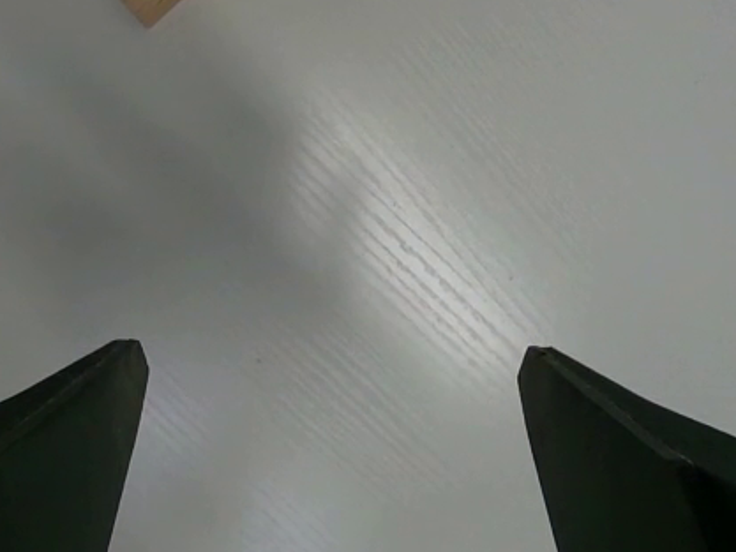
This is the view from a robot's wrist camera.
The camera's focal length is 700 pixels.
The distance between the camera and point x=246, y=66 comes out to 28.4 centimeters.
The distance between the camera and point x=389, y=96 comes out to 29.4 centimeters.
The distance between the camera and point x=678, y=134 comes out to 31.3 centimeters.
